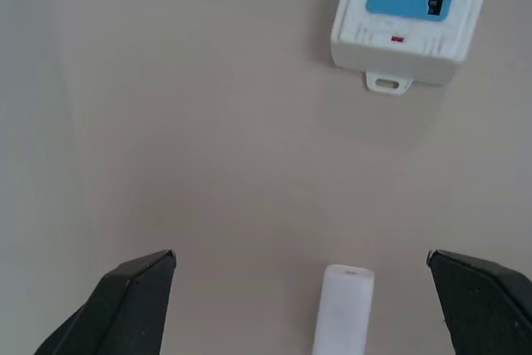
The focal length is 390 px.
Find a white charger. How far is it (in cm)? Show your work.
Position in the image: (343, 321)
Edge pixels: (315, 328), (366, 335)
Apparent span = √((366 - 315)² + (335 - 328)²) = 51 px
Physical span ≈ 2.3 cm
Distance = focal length · physical span / apparent span = 390 · 2.3 / 51 = 17.6 cm
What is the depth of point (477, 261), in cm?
8.7
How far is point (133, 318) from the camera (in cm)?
7.3
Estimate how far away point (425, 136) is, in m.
0.20
